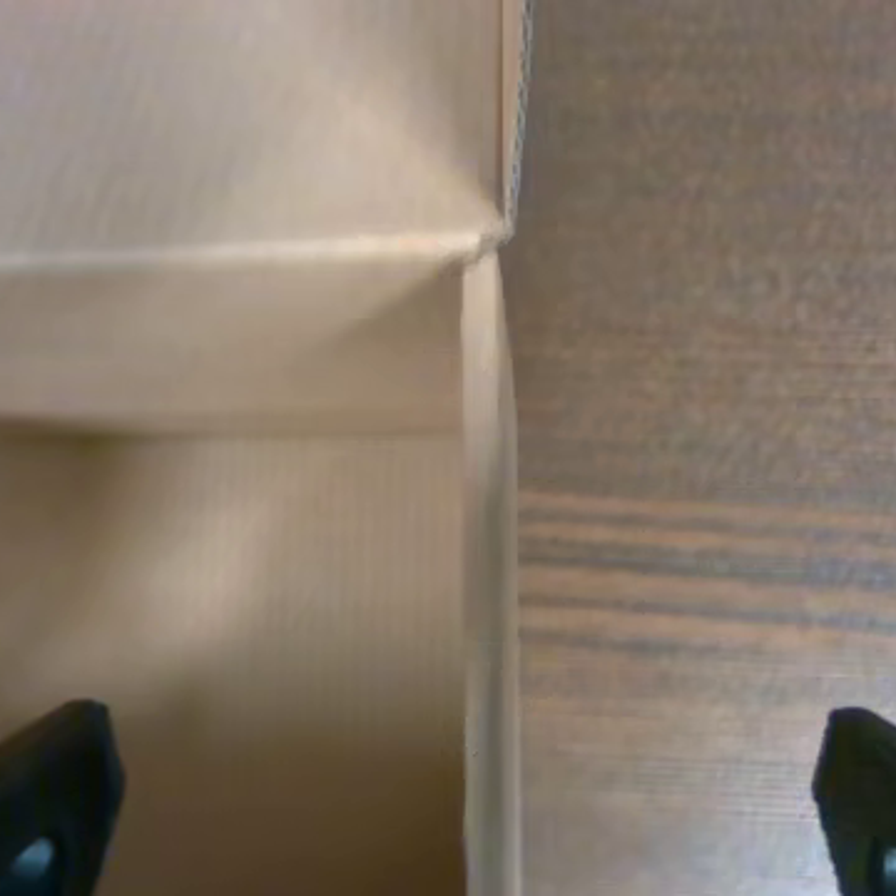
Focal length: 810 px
Would the hand remain short of the box located at (93, 232) following a 2.2 inches forward move along its axis? Yes or no?
no
What would it take, sideways and vertically, for the arm to point at the box located at (93, 232)?
left by 2.1 inches, then up by 2.0 inches
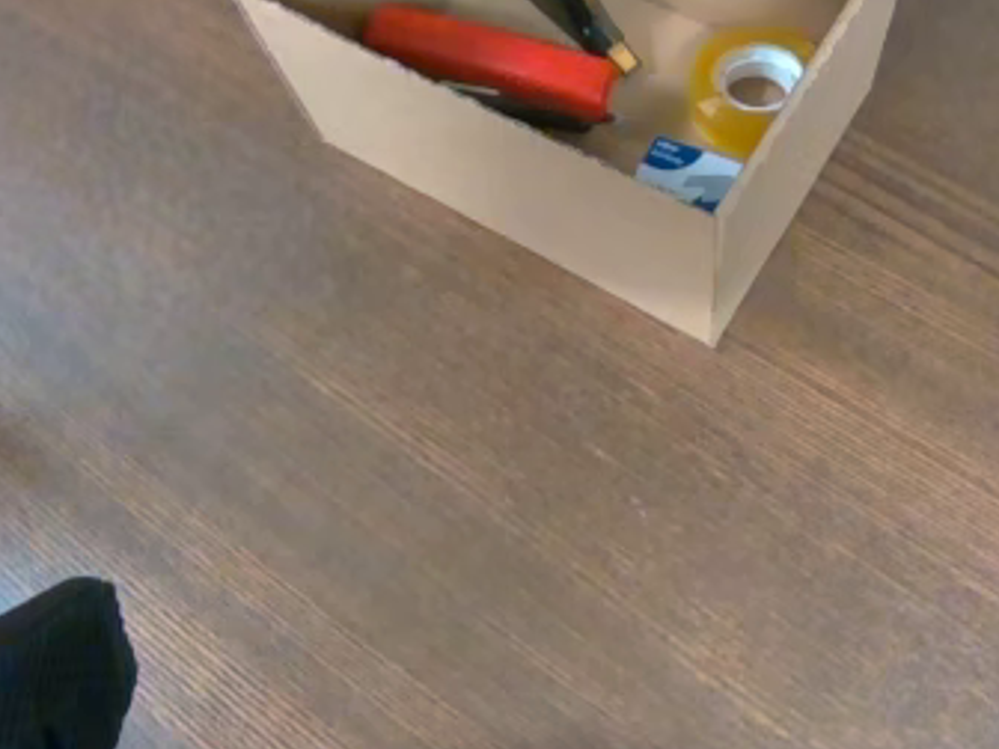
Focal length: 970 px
Would the hand remain short of the yellow tape roll following a 30 inches forward move along its axis? Yes or no?
no
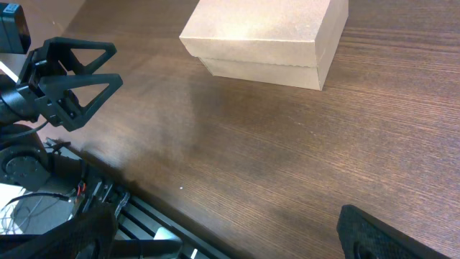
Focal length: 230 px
Would the hand remain short of the tan flap lid following a 10 inches forward move along its axis? Yes or no?
no
